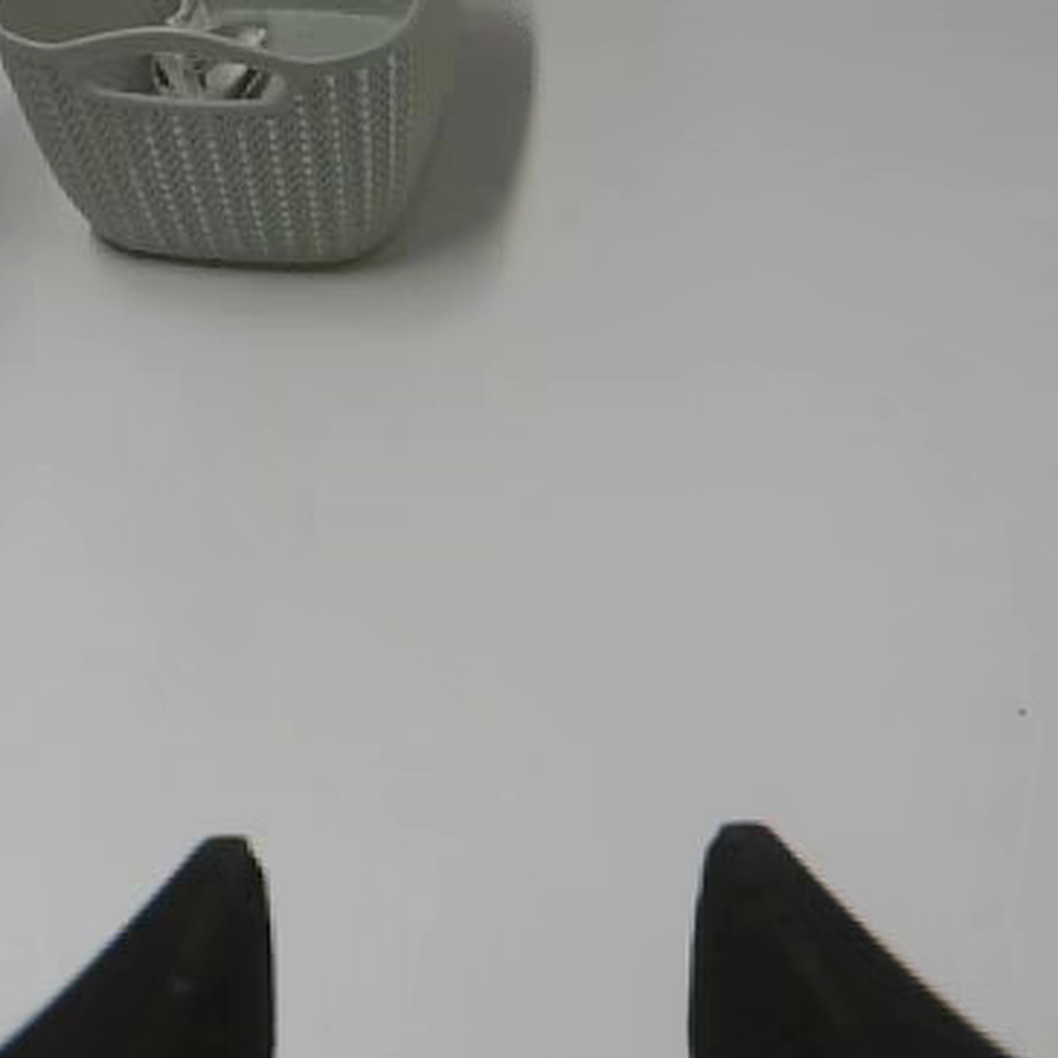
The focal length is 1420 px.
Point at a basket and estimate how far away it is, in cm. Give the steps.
Location: (289, 175)
Endpoints: (36, 132), (434, 132)
Size in pixels = 434 - 36 = 398 px
Physical size ≈ 13.8 cm
Distance = focal length * physical size / size in pixels = 1420 * 13.8 / 398 = 49.2 cm
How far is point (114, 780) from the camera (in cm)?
38.9
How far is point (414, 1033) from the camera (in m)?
0.34
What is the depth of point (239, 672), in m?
0.41
